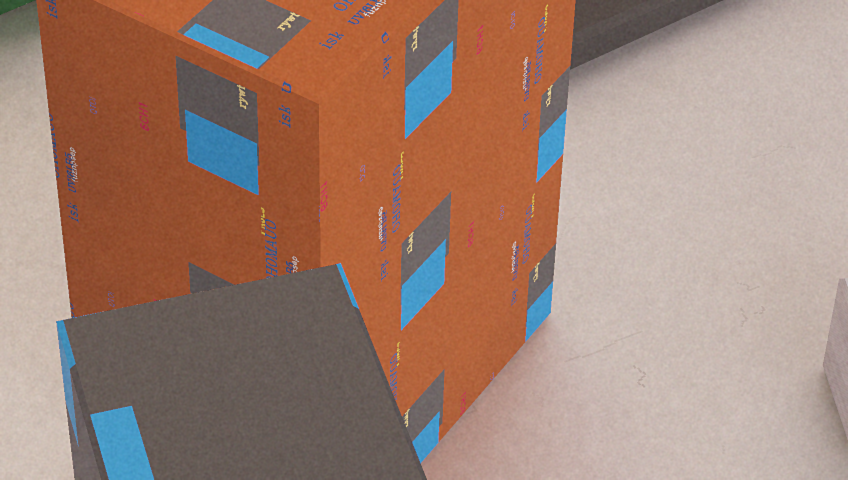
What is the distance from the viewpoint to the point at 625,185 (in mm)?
649

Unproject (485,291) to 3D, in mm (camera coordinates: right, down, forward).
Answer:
(14, 11, 574)

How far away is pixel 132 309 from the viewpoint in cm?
33.0

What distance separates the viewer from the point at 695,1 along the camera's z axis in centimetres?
69.1

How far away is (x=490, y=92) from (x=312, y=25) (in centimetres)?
6.3

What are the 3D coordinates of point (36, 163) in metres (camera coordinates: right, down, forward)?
(-0.097, -0.019, 0.651)

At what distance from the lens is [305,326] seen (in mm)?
329

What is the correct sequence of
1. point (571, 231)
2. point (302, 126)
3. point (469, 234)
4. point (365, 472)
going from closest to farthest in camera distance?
point (365, 472)
point (302, 126)
point (469, 234)
point (571, 231)

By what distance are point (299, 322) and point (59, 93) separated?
0.191m

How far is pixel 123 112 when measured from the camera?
0.499 meters

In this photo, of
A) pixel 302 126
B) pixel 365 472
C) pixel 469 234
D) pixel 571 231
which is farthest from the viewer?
pixel 571 231

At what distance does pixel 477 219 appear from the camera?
1.811ft

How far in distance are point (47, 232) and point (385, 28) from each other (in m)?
0.181

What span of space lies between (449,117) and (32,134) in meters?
0.176

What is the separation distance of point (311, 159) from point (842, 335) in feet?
0.541

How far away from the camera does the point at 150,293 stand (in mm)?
532

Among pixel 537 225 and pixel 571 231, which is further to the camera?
pixel 571 231

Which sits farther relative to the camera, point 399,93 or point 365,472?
point 399,93

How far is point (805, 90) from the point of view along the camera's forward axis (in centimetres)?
67.6

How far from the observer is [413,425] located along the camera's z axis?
569 millimetres

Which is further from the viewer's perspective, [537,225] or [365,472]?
[537,225]

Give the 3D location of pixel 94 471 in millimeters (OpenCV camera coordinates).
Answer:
(-40, 28, 318)
